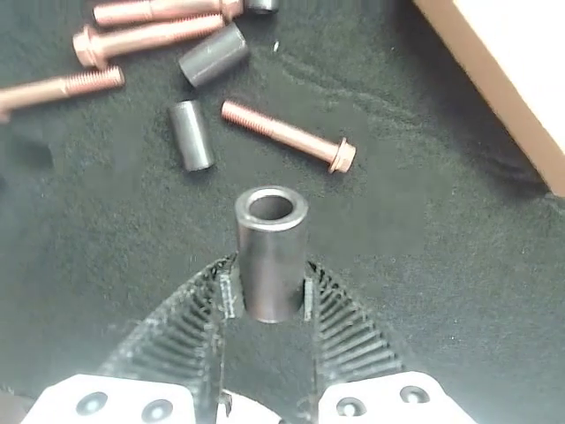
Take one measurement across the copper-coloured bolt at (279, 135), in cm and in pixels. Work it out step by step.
Real size ≈ 7.7 cm
Edges: (223, 117), (352, 159)
Size in the image = √((352 - 223)² + (159 - 117)²) = 136 px
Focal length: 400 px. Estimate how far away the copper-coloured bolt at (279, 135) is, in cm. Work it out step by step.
Distance from the camera = focal length · real size / size in the image = 400 · 7.7 / 136 = 22.6 cm
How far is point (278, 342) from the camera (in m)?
0.259
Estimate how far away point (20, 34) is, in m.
0.216
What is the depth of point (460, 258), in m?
0.249
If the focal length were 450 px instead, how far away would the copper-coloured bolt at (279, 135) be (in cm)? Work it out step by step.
Distance from the camera = focal length · real size / size in the image = 450 · 7.7 / 136 = 25.5 cm
